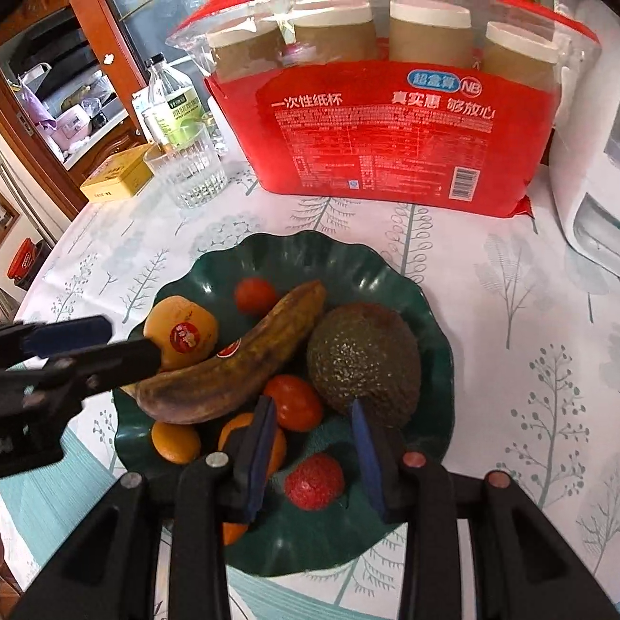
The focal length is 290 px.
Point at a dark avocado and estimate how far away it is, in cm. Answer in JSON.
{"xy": [361, 347], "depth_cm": 13.8}
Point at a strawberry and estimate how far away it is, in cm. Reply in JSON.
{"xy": [314, 485], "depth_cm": 13.5}
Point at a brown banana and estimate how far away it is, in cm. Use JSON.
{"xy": [208, 390], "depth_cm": 15.4}
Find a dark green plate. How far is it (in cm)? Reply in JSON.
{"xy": [287, 539], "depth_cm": 13.9}
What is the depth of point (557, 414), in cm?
14.7
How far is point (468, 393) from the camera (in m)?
0.17
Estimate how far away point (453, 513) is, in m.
0.06
